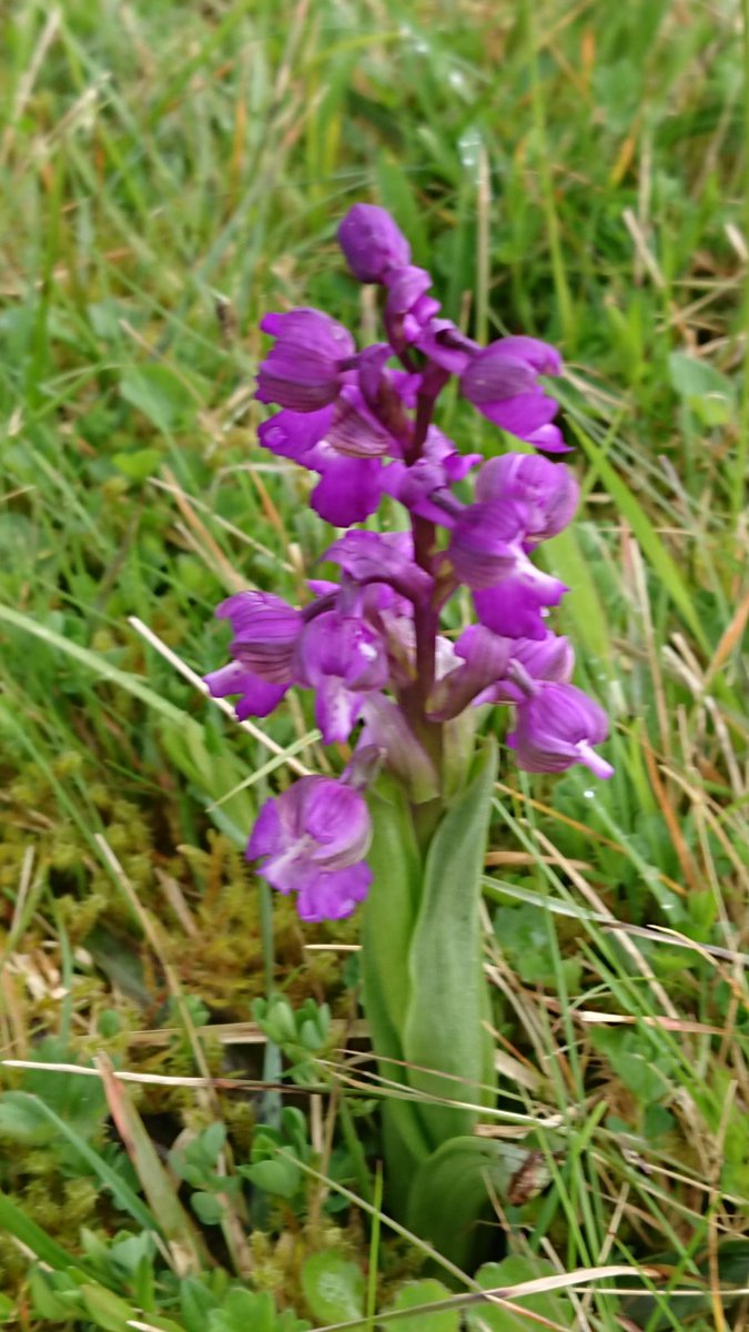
Query: Depth to the green leaf at (393, 974), please. Reply in plain English.
Result: That's 22.1cm.
Query: What depth does the camera see the spot at (327, 1071) at? Reply in plain English.
Result: Approximately 24.2cm.
Query: Let me know the depth of the spot at (100, 793). Reply in plain English.
Result: 28.5cm or so.
Query: Guess how far the spot at (119, 734) is from the lens. Reply in plain English.
Result: Approximately 29.0cm.
Query: What's the distance from my viewpoint to the spot at (87, 936)? Reply in plain English.
Result: Maybe 27.3cm.
Query: Give an estimate of the distance between the green leaf at (393, 974) and the spot at (327, 1071). Reply in plain English.
Result: 2.5cm or so.
Query: I need the actual distance from the spot at (87, 936) to the spot at (119, 734), not the on-screen one. Reply in plain English.
Result: 3.0cm
